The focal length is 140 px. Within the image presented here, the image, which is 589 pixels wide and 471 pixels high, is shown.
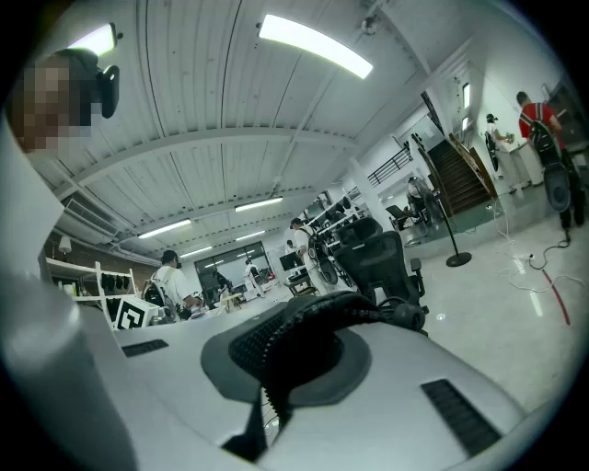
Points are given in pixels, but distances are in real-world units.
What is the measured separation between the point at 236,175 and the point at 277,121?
1.28 m

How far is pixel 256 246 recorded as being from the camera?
5332 mm

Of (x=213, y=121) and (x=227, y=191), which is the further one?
(x=227, y=191)

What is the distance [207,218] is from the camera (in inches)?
135.95

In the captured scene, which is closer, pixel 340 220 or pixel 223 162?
pixel 223 162

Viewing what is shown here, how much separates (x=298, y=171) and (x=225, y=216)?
94.56 inches

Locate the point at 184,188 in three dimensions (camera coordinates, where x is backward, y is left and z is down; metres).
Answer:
(-2.093, 1.994, -0.828)

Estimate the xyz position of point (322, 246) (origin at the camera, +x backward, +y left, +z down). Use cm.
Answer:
(-234.5, -48.9, 21.6)

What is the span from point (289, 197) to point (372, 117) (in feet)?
9.28

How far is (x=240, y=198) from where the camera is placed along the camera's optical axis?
333.7 centimetres

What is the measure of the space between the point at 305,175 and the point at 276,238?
282.9cm

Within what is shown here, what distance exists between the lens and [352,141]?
2.57 m

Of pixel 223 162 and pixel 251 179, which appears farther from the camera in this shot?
pixel 251 179

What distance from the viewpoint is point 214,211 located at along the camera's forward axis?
3053 millimetres

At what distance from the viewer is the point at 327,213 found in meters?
3.38

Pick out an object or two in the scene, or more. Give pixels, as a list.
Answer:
- staircase [456, 175]

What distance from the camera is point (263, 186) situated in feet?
10.67

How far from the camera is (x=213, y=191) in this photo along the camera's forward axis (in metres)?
2.61
